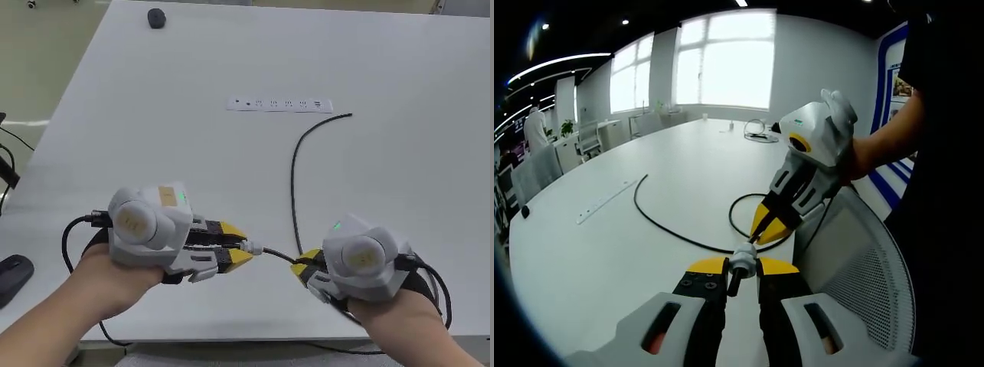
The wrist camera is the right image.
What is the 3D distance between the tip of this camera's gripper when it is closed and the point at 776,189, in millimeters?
128

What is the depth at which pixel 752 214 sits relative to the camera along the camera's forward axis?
17.65 inches

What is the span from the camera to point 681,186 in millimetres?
544

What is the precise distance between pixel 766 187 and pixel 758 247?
0.897ft

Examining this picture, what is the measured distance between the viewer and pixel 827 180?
0.175 metres

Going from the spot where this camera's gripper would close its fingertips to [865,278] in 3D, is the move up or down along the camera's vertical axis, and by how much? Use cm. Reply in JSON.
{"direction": "down", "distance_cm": 8.4}

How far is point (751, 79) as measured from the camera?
2.099m

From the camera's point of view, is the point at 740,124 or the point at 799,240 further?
the point at 740,124

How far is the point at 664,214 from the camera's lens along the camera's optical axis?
41.3 cm

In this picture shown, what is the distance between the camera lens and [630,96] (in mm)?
2794

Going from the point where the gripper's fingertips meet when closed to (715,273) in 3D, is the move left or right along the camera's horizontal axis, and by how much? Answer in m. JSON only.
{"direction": "left", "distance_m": 0.019}

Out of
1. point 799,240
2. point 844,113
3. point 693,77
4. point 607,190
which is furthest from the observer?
point 693,77

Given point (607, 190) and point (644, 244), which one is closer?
point (644, 244)

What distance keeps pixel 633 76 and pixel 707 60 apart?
6.766 ft

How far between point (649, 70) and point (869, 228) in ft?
13.164

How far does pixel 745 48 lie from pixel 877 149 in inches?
105.63

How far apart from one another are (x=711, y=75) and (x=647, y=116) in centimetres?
142.9

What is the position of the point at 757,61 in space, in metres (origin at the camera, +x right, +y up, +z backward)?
(0.241, 1.885, -1.923)

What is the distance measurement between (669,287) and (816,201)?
28.5cm

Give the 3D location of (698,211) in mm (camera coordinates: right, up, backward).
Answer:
(-119, -73, -436)

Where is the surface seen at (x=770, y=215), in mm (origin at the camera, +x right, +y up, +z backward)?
(40, -41, -219)

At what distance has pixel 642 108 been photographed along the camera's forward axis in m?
2.820

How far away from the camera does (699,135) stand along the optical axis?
121.6cm

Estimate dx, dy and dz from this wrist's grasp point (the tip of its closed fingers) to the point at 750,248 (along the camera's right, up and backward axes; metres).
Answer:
(0.004, 0.007, -0.011)

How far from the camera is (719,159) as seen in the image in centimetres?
77.6

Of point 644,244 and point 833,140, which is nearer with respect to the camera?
point 833,140

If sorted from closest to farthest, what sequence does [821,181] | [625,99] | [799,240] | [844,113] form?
[844,113] → [821,181] → [799,240] → [625,99]
